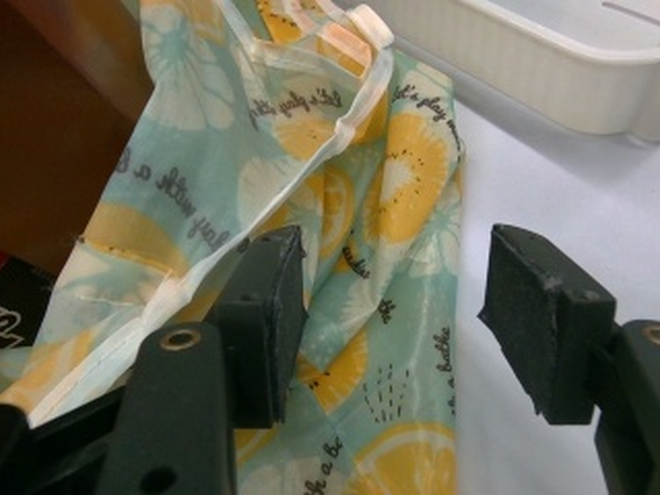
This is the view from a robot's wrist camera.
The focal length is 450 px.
- Which has the larger distance to the camera, the lemon-print cloth bag seen at column 368, row 207 or the upright brown box seen at column 27, row 124?
[A] the lemon-print cloth bag
[B] the upright brown box
- [A]
- Which has the larger distance to the camera, the point at column 58, row 289 or the point at column 526, row 456?
[A] the point at column 58, row 289
[B] the point at column 526, row 456
- [B]
- Which has the larger distance to the camera, the point at column 601, row 384 or the point at column 81, row 287?
[A] the point at column 601, row 384
[B] the point at column 81, row 287
- [B]
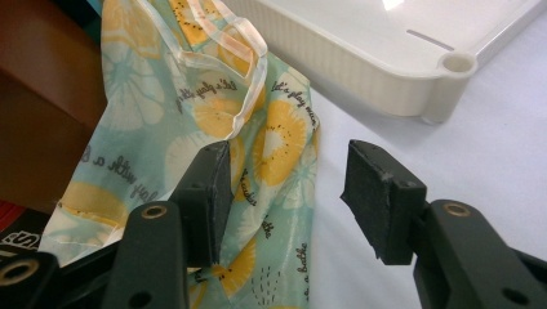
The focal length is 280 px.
- Which has the larger distance to the camera, the cloth bag seen at column 258, row 129 or the point at column 383, row 173?
[A] the cloth bag seen at column 258, row 129
[B] the point at column 383, row 173
- [A]
- Which has the larger distance to the camera, the point at column 103, row 192 or the point at column 443, row 71?
[A] the point at column 103, row 192
[B] the point at column 443, row 71
- [B]
- Which has the larger distance to the camera, the point at column 34, row 184 or the point at column 343, row 177?
[A] the point at column 34, row 184
[B] the point at column 343, row 177
- [B]
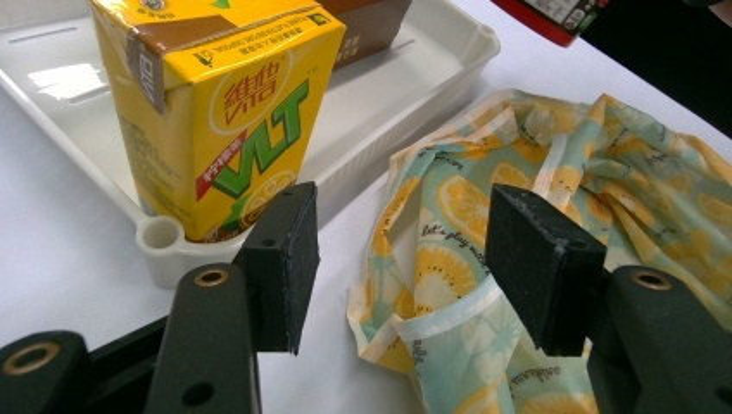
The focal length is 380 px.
- Which has the larger distance to the camera, the smooth white plastic tray seen at column 392, row 78 or the point at column 551, row 259?
[A] the point at column 551, row 259
[B] the smooth white plastic tray seen at column 392, row 78
- [B]
- Which has the larger distance to the camera, the point at column 542, row 245 or the point at column 268, row 69?
[A] the point at column 542, row 245
[B] the point at column 268, row 69
- [B]
- Which has the larger distance to the camera, the point at column 631, row 271 or the point at column 116, row 244?
[A] the point at column 116, row 244
[B] the point at column 631, row 271
- [A]
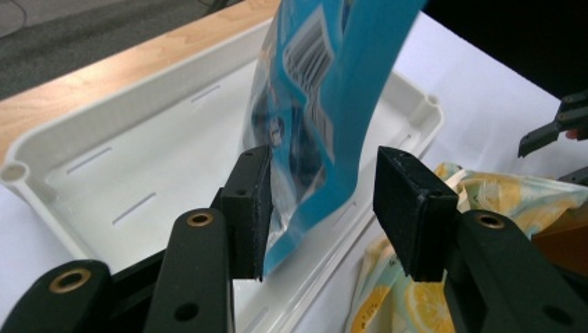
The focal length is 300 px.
- Which has the larger distance to the camera, the point at column 226, row 210 or the white tray seen at column 139, row 139?
[A] the white tray seen at column 139, row 139
[B] the point at column 226, row 210
- [A]
- Which has the larger distance to the camera, the point at column 137, row 42 or the point at column 226, row 147?
[A] the point at column 137, row 42
[B] the point at column 226, row 147
- [A]
- Which has the larger distance to the camera, the point at column 388, row 179 or the point at column 88, row 36?
[A] the point at column 388, row 179
[B] the point at column 88, row 36
- [B]
